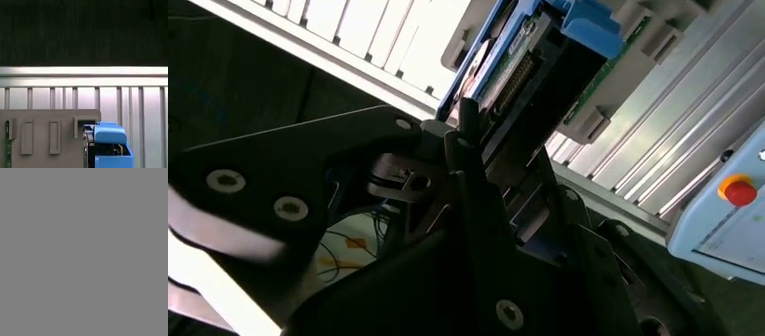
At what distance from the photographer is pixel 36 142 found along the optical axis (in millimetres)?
417

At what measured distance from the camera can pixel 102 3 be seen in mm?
1296

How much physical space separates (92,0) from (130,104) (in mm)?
972

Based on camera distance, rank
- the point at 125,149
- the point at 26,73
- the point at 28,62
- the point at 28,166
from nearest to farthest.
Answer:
1. the point at 125,149
2. the point at 28,166
3. the point at 26,73
4. the point at 28,62

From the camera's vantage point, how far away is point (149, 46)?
1.284 m

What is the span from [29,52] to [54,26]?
0.585 feet

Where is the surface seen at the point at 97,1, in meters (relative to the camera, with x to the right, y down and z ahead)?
(0.072, -0.422, 1.296)

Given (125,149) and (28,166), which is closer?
(125,149)

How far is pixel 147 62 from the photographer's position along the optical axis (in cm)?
127.4

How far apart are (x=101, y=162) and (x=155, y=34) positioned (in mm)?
1267

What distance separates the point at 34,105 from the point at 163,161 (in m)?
0.251

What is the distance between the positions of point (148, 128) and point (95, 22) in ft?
3.057

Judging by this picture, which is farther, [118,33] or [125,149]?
[118,33]

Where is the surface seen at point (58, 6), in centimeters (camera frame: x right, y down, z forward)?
(-12.6, -39.1, 128.4)

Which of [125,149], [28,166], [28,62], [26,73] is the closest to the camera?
[125,149]

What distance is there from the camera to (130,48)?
1.276 m

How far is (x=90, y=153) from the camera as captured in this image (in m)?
0.125

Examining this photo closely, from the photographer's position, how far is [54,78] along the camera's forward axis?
1.449ft

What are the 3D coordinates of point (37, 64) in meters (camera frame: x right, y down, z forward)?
(-0.229, -0.098, 1.246)

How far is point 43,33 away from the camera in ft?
4.147

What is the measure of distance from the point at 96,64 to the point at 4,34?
484mm

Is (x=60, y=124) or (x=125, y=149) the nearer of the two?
(x=125, y=149)

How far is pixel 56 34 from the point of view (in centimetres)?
126.6
